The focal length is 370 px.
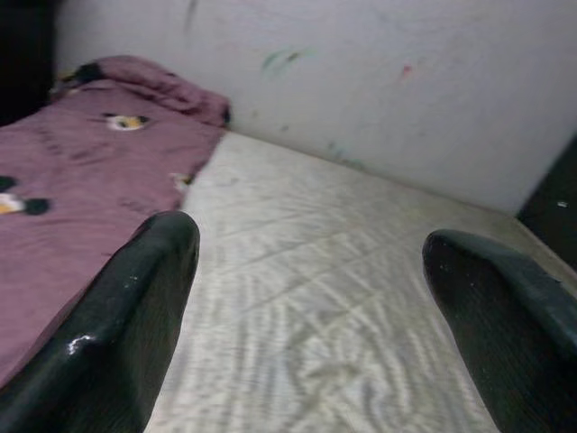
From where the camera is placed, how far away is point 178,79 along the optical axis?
47.17 inches

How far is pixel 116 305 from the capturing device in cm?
6.0

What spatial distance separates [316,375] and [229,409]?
0.146 m

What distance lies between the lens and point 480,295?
77 mm

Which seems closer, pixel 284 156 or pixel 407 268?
pixel 407 268

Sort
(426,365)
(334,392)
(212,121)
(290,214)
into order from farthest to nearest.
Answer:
(212,121) → (290,214) → (426,365) → (334,392)

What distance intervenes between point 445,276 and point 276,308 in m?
0.575

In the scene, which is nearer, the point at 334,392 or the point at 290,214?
the point at 334,392

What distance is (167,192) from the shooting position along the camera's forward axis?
797mm

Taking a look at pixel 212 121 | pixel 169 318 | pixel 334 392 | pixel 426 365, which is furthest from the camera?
pixel 212 121

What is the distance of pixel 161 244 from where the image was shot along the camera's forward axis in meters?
0.078

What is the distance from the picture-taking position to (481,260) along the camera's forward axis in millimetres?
77

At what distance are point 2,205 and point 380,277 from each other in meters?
0.742

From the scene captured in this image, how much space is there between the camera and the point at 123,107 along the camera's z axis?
108.6cm

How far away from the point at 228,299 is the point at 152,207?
26.3cm

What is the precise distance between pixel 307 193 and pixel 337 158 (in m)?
0.382

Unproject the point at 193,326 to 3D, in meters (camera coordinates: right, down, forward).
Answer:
(-0.149, 0.169, 0.556)

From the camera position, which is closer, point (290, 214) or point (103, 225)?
point (103, 225)

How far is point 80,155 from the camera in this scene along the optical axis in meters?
0.824

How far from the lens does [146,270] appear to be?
0.069m

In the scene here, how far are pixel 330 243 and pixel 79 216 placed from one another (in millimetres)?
532

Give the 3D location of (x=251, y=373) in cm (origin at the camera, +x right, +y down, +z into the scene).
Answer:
(-5.6, 22.5, 52.1)

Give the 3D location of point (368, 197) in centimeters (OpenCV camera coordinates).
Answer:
(25.5, -5.9, 121.5)
